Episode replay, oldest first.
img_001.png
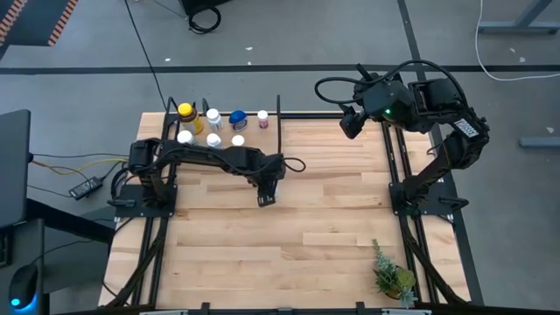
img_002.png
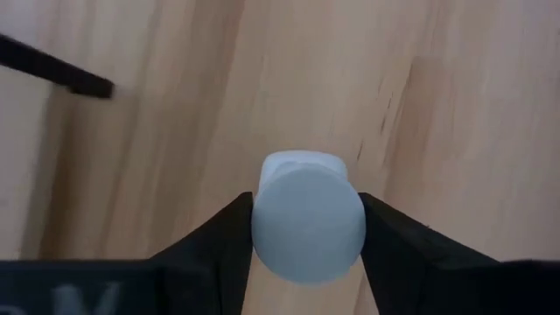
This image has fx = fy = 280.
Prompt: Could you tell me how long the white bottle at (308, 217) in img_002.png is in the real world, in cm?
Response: around 5.1 centimetres

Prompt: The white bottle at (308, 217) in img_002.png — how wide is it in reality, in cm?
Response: around 3.6 centimetres

